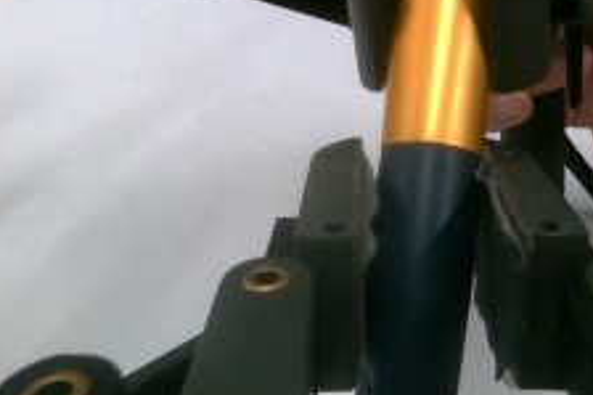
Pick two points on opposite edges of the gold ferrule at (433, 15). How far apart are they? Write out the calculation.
Actual size ≈ 1.3 cm
Edges: (401, 13), (480, 20)
Apparent size = √((480 - 401)² + (20 - 13)²) = 79 px
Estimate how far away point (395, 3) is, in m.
0.09
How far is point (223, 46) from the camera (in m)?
0.45
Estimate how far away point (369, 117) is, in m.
0.41
